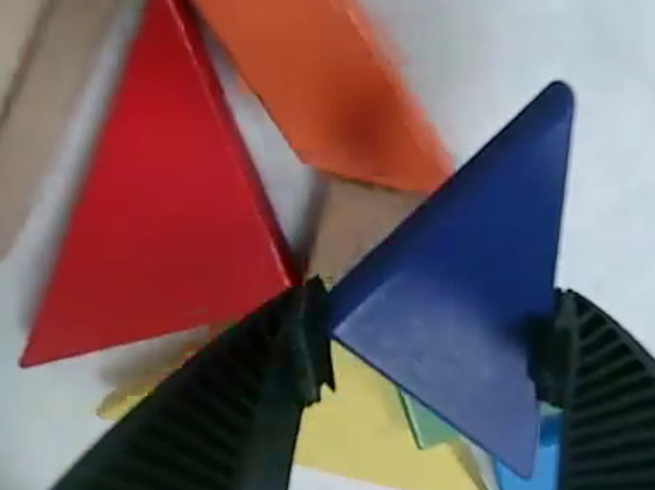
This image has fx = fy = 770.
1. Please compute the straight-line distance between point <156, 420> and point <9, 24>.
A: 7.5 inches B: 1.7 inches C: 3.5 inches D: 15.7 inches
C: 3.5 inches
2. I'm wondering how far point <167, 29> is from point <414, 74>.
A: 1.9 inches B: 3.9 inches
A: 1.9 inches
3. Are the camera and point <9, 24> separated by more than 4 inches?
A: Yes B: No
A: Yes
